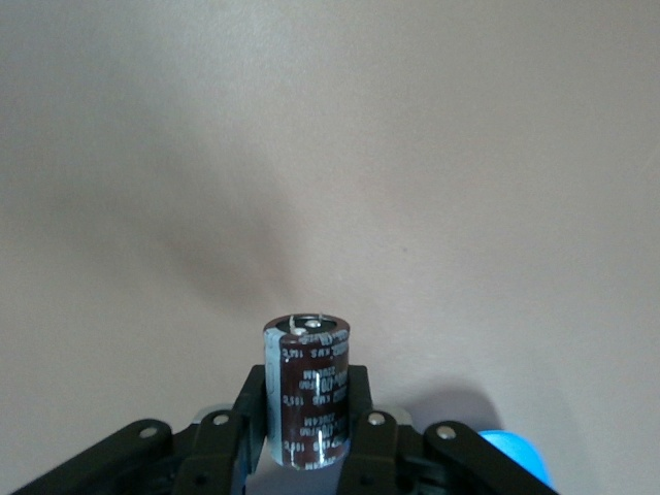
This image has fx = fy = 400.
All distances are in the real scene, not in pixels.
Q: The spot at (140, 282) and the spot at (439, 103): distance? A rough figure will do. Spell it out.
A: One hundred eighty-four millimetres
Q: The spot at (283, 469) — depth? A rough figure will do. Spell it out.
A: Two hundred thirty-seven millimetres
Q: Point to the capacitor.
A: (307, 393)
